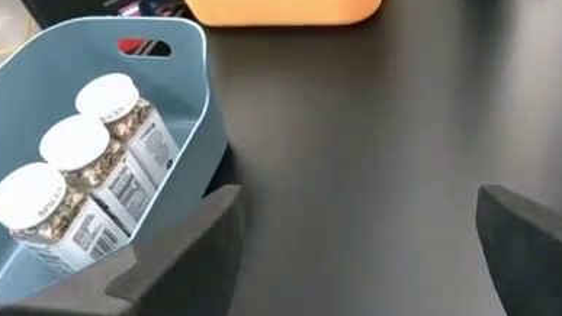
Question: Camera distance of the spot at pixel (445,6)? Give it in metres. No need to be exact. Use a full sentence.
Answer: Looking through the camera, the spot at pixel (445,6) is about 0.53 m away.

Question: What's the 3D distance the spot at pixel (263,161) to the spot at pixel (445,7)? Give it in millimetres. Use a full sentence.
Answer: The actual distance between the spot at pixel (263,161) and the spot at pixel (445,7) is close to 284 mm.

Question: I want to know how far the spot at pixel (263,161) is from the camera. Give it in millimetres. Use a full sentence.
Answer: Measured from the camera, the spot at pixel (263,161) is 445 mm away.

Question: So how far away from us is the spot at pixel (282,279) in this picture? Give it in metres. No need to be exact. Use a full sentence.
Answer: Along the camera's viewing axis, the spot at pixel (282,279) is 0.37 m out.

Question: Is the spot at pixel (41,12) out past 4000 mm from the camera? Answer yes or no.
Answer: No.

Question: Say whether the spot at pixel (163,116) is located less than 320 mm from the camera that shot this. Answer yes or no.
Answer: No.

